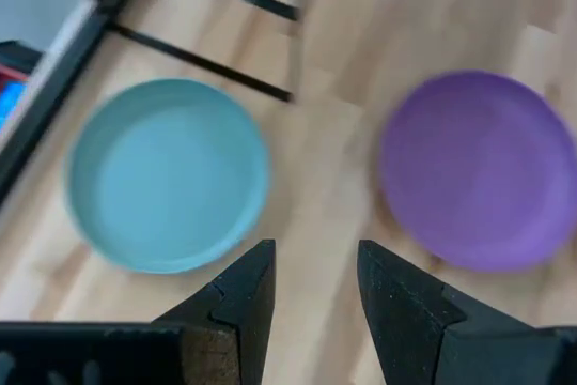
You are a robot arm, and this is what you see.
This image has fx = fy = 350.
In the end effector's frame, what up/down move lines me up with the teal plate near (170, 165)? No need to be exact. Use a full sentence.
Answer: The gripper's vertical error to the teal plate near (170, 165), expressed in its own frame, is 3 centimeters down.
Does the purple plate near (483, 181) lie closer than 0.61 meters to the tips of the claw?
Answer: Yes
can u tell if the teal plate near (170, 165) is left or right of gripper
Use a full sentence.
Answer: Relative to the end effector, the teal plate near (170, 165) falls on the left.
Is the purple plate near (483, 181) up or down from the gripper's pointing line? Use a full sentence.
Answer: In the gripper frame, pointing straight at the purple plate near (483, 181) requires the gripper to move down.
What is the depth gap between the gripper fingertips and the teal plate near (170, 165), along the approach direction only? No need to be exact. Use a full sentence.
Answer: The approach-axis offset between the TCP and the teal plate near (170, 165) is 23 centimeters.
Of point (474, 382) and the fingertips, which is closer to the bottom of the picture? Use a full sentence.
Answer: Point (474, 382) is nearer the bottom of the picture than the fingertips.
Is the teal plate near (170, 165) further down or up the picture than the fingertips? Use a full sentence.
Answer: In the picture, the teal plate near (170, 165) appears further up.
